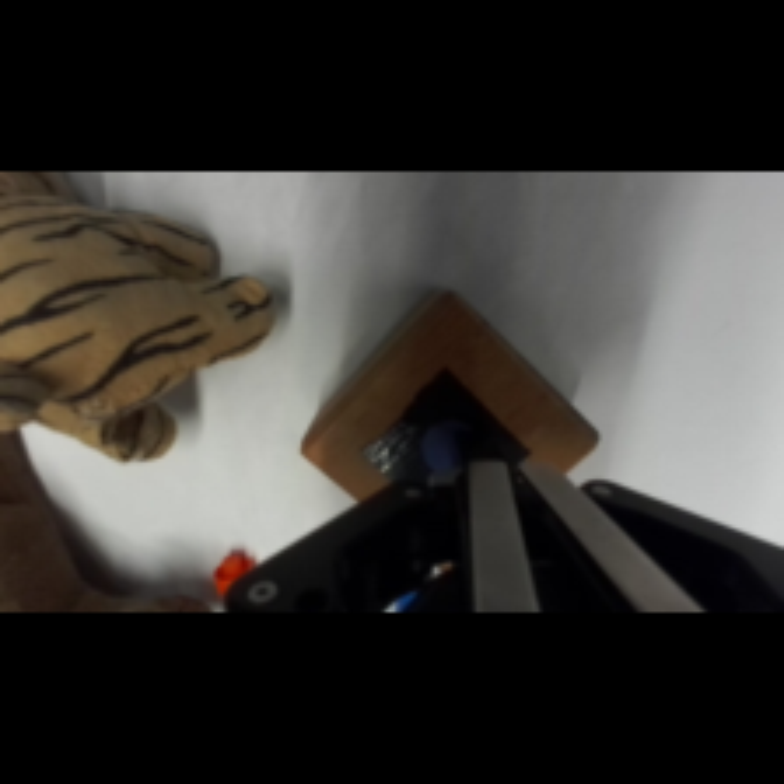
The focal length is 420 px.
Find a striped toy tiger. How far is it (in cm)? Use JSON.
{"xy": [103, 313], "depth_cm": 12.7}
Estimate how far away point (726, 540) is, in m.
0.087
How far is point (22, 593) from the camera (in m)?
0.185
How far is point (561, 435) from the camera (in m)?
0.166
